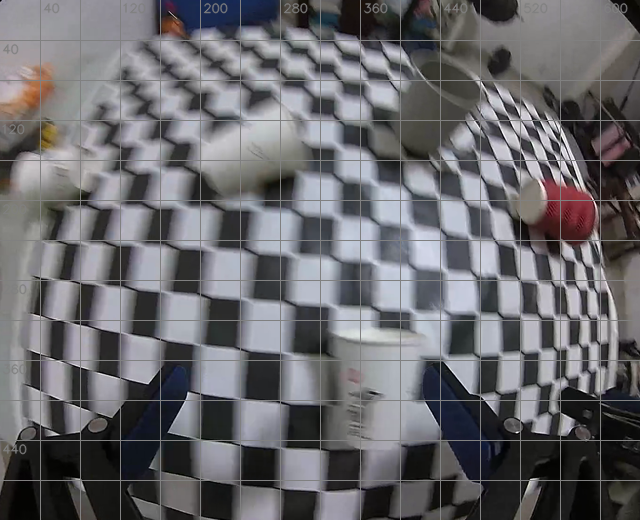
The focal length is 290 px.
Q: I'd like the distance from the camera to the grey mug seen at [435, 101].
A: 23.2 cm.
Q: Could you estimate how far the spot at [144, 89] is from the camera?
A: 30.2 cm.
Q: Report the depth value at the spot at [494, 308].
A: 27.8 cm.
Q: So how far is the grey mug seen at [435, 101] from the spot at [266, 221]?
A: 20.3 cm.
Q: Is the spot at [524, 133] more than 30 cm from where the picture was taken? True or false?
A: True.
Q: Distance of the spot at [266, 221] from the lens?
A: 26.8 cm.
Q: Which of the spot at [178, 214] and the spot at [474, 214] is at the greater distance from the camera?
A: The spot at [474, 214].
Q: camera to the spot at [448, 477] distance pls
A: 21.8 cm.
